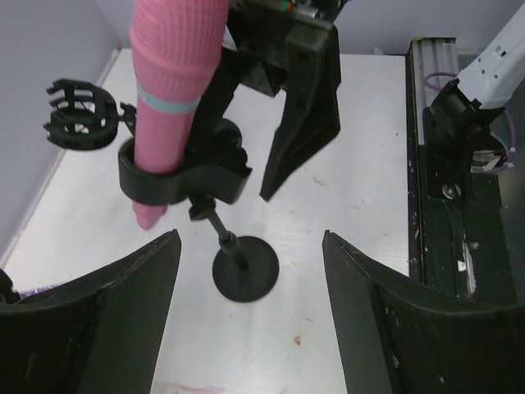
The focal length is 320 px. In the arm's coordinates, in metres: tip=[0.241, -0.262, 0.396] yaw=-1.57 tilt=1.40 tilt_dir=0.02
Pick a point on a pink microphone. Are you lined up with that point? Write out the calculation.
Pink microphone: at (174, 90)
Where the gripper would land if it went straight down: (294, 340)
Error right in the image ≈ -0.044 m
Error up in the image ≈ 0.088 m
Image right, in the arm's axes = (cos(yaw), sin(yaw)) = (cos(-1.57), sin(-1.57)) = (0.001, -1.000)
Image up, in the arm's axes = (-sin(yaw), cos(yaw)) = (1.000, 0.001)
Move = error right × image right + error up × image up = -0.044 × (0.001, -1.000) + 0.088 × (1.000, 0.001) = (0.088, 0.044) m
Goal = tip + move = (0.241, -0.262) + (0.088, 0.044) = (0.329, -0.218) m
Length of the move = √(0.088² + 0.044²) = 0.098 m
Lined up (within 0.02 m)? 0.098 ≥ 0.02, so no
